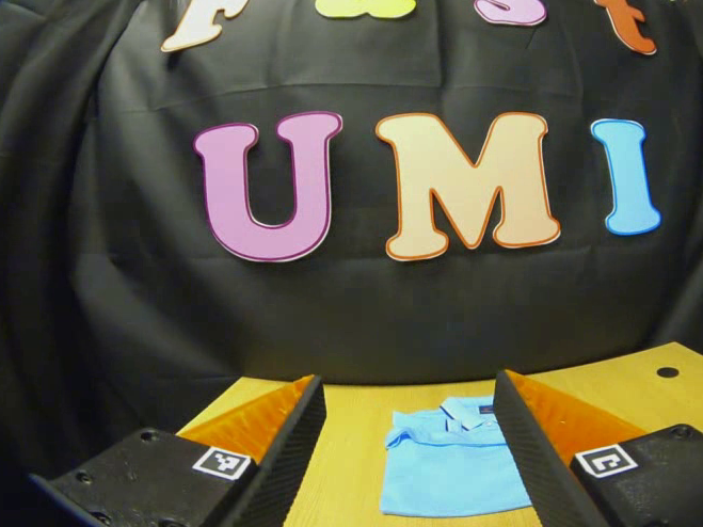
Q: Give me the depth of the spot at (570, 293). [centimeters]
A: 57.0
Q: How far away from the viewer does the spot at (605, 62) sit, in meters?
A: 0.482
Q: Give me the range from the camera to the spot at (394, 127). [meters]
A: 0.574
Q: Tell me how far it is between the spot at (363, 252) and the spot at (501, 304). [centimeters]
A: 28.7
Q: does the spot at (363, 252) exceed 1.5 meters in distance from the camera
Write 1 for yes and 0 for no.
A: 0
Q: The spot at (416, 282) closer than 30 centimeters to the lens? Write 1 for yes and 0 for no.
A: 0
